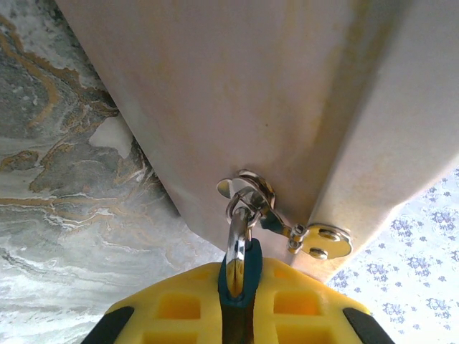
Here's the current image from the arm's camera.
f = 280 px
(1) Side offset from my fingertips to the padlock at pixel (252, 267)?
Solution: right by 4 mm
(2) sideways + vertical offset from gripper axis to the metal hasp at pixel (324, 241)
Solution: right by 22 mm, up by 24 mm
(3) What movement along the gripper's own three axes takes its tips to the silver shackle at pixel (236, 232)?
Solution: left by 0 mm, up by 26 mm, back by 10 mm
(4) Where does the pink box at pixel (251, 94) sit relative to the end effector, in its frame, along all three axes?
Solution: right by 2 mm, up by 62 mm, back by 13 mm
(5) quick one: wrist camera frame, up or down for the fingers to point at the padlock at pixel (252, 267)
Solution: up
